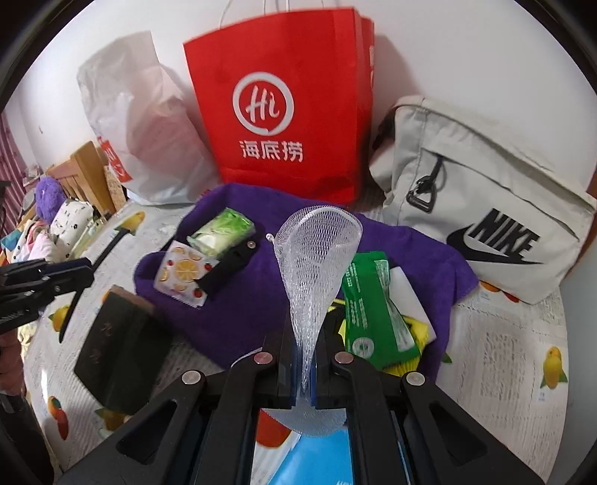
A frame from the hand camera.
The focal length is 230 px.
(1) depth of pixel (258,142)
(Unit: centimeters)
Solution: Approximately 27.7 centimeters.
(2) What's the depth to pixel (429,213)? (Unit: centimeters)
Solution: Approximately 22.3 centimeters.
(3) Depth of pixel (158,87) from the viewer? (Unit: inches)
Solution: Approximately 9.0 inches.
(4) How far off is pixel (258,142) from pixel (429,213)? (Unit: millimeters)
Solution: Approximately 230 millimeters.
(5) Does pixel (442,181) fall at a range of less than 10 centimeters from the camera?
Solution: Nope.
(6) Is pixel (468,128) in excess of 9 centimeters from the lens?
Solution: Yep.
